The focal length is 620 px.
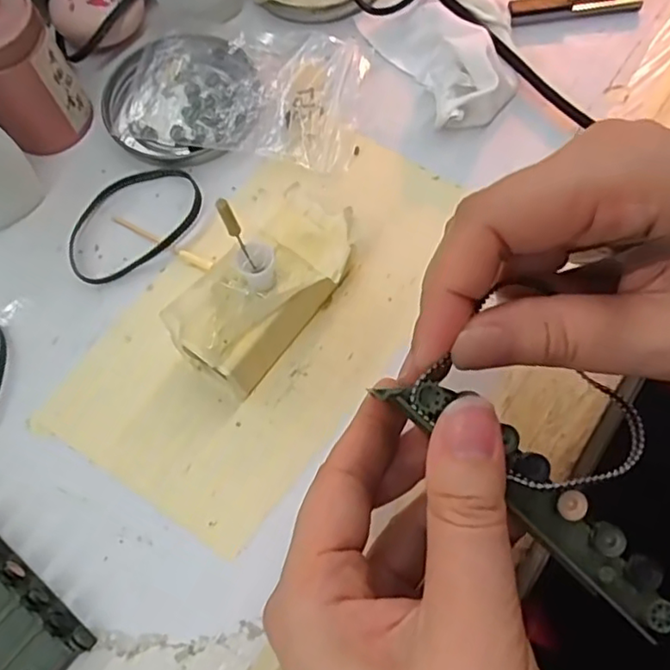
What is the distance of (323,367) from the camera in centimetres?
26.3

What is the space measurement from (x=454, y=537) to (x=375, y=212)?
6.90 inches

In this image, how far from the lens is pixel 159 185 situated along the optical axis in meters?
0.305

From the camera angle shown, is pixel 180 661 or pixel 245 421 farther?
pixel 245 421

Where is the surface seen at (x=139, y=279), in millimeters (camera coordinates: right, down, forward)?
(-90, -26, 287)

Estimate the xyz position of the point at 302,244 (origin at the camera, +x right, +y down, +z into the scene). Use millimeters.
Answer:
(-13, -36, 248)

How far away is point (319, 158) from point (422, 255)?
72 millimetres

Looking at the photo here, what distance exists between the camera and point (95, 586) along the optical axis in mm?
237

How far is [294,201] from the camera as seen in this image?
25.8 cm

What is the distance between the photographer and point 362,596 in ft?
0.532

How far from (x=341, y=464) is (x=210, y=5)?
26.7 centimetres

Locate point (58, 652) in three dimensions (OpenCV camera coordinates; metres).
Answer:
(-0.097, 0.112, 0.218)

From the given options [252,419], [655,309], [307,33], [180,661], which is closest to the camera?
[655,309]

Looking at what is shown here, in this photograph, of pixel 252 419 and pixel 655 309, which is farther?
pixel 252 419

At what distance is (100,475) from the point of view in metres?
0.253

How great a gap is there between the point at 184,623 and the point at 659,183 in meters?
0.212

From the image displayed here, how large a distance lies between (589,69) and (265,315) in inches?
8.43

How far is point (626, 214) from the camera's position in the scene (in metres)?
0.152

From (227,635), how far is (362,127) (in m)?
0.234

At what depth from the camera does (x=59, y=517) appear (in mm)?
248

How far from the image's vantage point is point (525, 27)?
0.322 metres

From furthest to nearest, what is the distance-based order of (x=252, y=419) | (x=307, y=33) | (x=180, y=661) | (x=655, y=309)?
(x=307, y=33)
(x=252, y=419)
(x=180, y=661)
(x=655, y=309)
